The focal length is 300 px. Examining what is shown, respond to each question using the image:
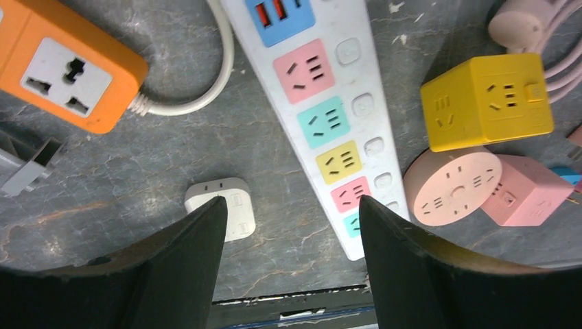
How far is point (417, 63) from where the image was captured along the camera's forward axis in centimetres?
24.2

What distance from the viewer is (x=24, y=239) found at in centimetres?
25.0

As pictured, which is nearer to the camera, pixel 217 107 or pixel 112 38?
pixel 112 38

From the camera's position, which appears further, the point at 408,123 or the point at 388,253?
the point at 408,123

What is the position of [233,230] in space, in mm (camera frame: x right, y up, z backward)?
(-58, -61, -279)

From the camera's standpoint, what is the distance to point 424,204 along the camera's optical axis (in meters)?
0.306

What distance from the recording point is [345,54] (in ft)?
0.627

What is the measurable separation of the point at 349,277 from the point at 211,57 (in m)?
0.337

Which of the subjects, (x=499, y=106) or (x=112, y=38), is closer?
(x=112, y=38)

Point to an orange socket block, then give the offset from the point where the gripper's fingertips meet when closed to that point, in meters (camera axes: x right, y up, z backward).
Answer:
(65, 65), offset (-0.121, 0.072, -0.008)

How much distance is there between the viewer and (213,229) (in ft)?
0.406

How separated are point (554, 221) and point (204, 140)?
0.539 metres

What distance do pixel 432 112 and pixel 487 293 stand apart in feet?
0.713

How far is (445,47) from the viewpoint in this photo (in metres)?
0.239

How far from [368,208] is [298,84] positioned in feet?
0.337

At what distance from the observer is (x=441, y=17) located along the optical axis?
224 mm

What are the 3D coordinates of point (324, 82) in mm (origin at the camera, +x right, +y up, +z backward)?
(20, 56, -199)

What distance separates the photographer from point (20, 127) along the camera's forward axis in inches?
7.81
